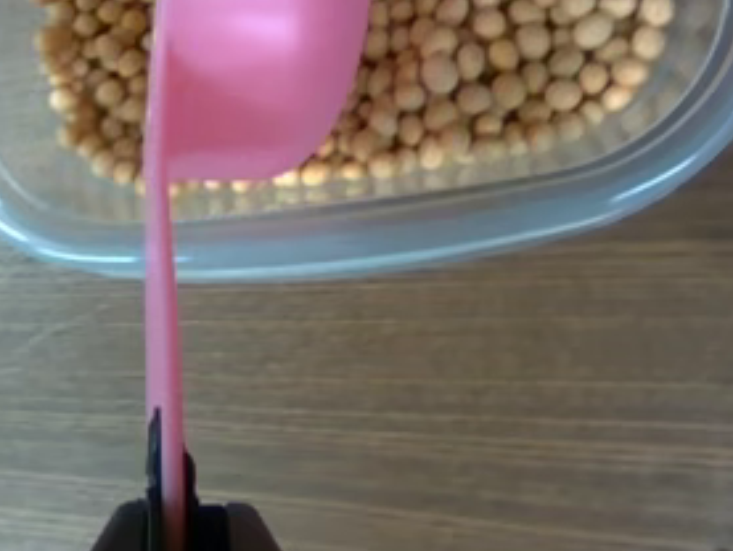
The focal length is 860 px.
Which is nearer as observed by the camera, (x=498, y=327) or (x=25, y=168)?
(x=25, y=168)

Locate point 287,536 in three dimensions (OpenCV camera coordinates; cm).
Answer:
(-2.3, 7.4, 24.8)

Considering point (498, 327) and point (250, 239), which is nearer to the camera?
point (250, 239)

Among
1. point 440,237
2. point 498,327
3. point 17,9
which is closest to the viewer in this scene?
point 440,237

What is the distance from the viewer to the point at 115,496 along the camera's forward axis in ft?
0.830

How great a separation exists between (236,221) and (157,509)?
0.281 feet

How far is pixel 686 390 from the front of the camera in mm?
228

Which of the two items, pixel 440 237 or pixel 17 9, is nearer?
pixel 440 237

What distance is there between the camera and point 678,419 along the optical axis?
229 millimetres

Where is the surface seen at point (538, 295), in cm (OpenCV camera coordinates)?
(4.1, 0.5, 22.8)

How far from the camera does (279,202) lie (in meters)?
0.175

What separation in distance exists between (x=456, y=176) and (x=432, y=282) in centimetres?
6.0

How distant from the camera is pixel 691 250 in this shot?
22.2 cm

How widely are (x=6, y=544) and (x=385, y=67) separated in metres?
0.190

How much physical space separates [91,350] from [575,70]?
15.2 cm

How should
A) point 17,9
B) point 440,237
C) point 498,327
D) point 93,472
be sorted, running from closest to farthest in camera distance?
point 440,237, point 17,9, point 498,327, point 93,472

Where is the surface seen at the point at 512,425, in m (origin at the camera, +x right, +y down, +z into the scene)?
(0.036, 0.038, 0.234)

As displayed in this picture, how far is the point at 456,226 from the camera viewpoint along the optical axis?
6.11 inches

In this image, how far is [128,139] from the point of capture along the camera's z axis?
19.8 cm

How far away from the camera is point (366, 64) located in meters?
0.196

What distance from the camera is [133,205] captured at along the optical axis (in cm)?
17.7

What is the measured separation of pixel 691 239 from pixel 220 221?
0.386 ft
